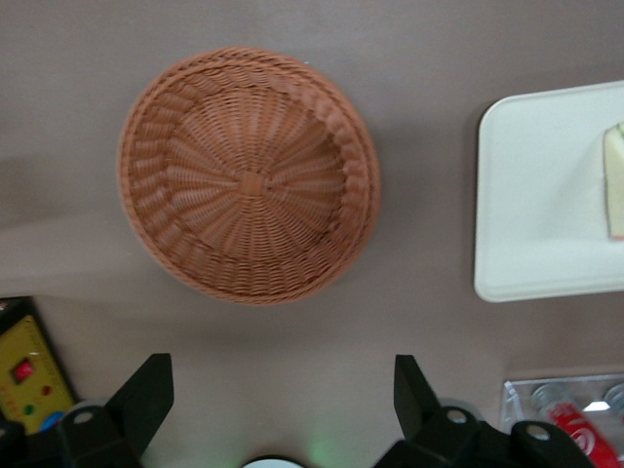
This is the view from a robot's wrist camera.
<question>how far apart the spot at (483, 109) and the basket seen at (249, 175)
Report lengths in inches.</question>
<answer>Approximately 11.1 in.</answer>
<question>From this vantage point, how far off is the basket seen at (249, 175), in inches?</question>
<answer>Approximately 18.1 in.</answer>
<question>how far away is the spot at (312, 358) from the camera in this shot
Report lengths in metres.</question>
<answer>Approximately 0.580 m.</answer>
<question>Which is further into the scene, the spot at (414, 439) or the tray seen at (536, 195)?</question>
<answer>The tray seen at (536, 195).</answer>
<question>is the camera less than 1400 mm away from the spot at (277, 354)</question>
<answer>Yes.</answer>
